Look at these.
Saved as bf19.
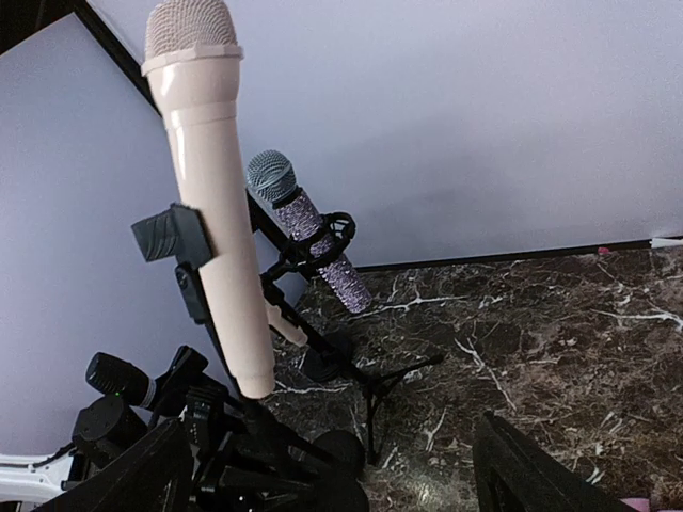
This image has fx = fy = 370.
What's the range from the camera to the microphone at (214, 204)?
Around 0.170 m.
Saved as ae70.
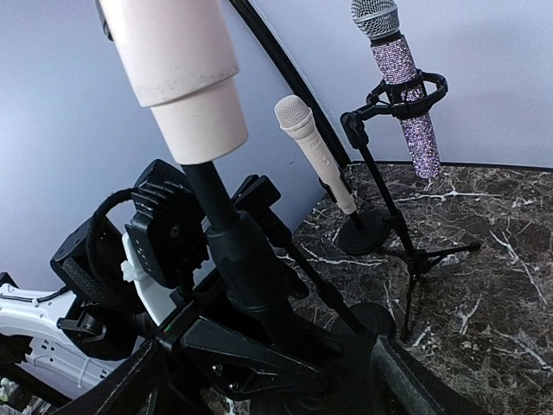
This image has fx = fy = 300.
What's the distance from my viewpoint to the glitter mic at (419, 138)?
Around 0.317 m.
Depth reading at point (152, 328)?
Around 0.198 m.
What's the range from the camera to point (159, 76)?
Around 0.066 m.
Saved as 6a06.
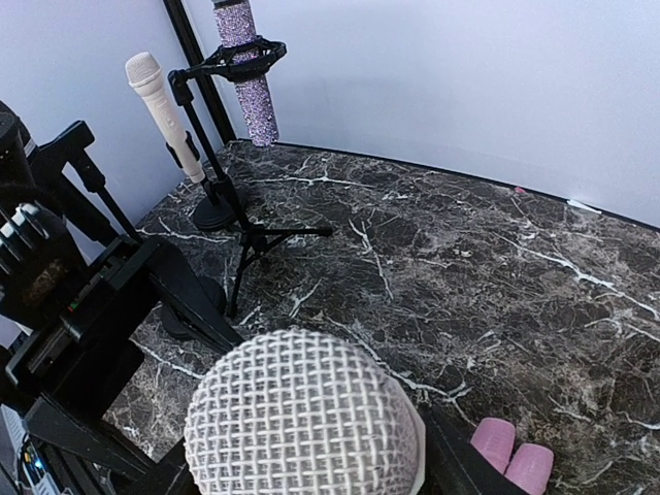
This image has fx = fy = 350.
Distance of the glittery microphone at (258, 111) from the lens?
Around 0.397 m.
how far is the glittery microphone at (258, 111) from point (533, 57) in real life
Around 0.392 m.
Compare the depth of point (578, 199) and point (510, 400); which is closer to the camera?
Point (510, 400).
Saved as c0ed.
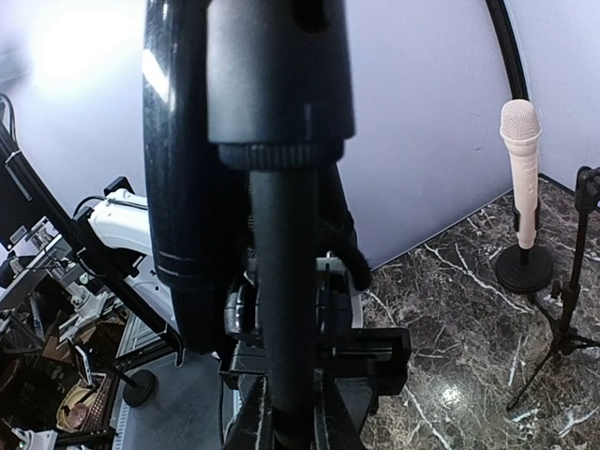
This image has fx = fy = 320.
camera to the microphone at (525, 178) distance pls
Around 0.306 m.
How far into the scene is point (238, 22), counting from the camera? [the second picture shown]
Around 0.659 m.
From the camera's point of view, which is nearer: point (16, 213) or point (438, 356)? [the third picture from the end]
Point (438, 356).
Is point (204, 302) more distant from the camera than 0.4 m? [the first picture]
No.
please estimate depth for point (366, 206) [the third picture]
Around 0.578 m.
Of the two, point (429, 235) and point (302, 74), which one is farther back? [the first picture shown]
Point (429, 235).
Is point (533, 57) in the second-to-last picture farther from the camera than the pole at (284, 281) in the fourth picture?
Yes.
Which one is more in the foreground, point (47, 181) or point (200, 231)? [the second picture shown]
Point (200, 231).
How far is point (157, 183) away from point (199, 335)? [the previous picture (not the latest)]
Around 0.719 m.
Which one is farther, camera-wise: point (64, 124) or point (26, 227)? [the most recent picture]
Point (26, 227).
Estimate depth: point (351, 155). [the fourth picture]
Around 0.605 m.
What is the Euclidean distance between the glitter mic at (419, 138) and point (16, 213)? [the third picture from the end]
Around 0.701 m.
